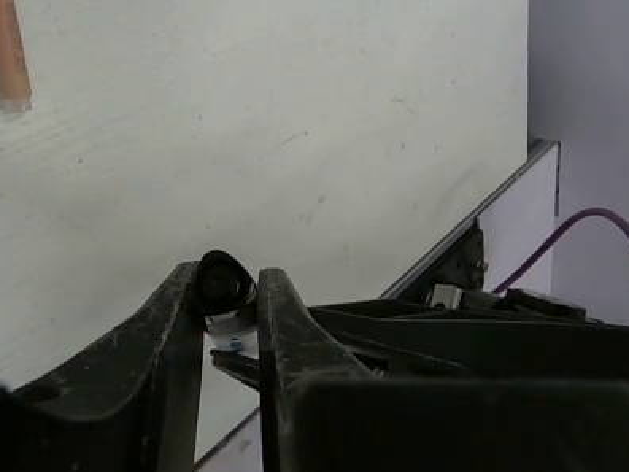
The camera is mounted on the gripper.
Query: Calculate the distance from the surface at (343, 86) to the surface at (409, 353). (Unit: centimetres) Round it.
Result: 25
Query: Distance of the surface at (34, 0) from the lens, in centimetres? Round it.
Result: 23
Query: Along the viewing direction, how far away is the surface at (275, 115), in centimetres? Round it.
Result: 35
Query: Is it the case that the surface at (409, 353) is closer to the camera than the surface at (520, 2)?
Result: Yes.
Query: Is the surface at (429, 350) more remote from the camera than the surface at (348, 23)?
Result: No.
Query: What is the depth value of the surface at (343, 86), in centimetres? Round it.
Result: 40
